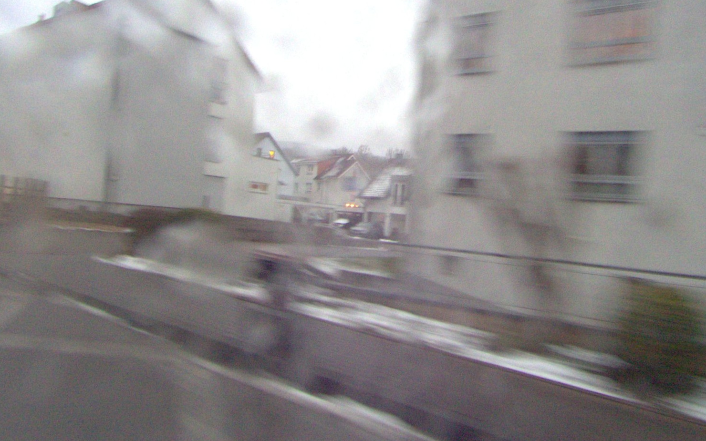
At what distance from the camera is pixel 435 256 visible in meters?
11.3

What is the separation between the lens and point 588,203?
376 inches

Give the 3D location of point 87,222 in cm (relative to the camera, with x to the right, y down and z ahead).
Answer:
(-1012, 7, 1833)

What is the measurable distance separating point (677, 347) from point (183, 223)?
731 cm

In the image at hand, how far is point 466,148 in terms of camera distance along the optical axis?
1101 cm

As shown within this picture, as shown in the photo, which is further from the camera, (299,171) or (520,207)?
(299,171)

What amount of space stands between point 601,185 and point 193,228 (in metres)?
8.05

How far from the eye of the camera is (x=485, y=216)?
35.0 feet

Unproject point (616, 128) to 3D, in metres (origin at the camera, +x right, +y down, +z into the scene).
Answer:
(5.33, -1.79, 9.32)

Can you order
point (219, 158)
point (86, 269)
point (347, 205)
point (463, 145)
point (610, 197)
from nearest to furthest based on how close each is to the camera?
point (86, 269) < point (610, 197) < point (463, 145) < point (347, 205) < point (219, 158)

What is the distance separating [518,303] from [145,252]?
25.2 feet

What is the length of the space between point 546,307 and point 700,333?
4.65ft

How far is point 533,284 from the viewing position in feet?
17.4

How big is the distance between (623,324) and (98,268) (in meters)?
7.39

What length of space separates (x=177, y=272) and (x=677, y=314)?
667 centimetres

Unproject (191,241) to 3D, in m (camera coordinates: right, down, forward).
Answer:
(-2.82, 0.35, 8.36)

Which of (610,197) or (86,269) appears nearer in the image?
(86,269)

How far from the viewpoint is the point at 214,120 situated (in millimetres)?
23020

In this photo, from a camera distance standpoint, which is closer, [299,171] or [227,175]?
[227,175]

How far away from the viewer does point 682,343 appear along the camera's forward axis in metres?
4.38

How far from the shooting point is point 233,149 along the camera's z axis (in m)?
23.9

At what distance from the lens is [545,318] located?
17.1 ft

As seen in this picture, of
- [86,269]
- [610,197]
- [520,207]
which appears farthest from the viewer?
[610,197]
